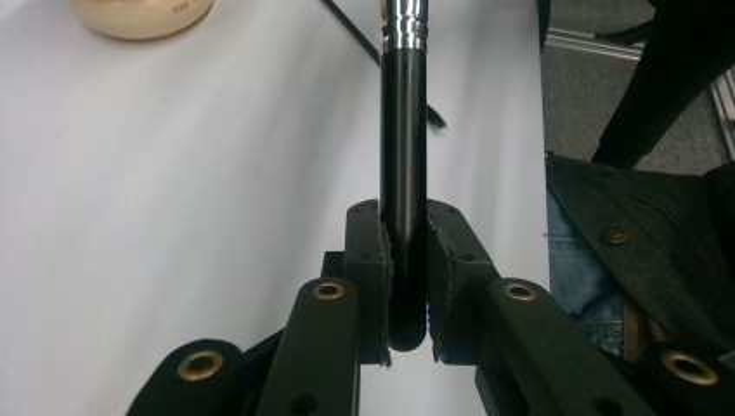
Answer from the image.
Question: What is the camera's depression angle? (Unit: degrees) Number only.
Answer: 63

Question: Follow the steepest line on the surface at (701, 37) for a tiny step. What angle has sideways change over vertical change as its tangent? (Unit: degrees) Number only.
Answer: 10

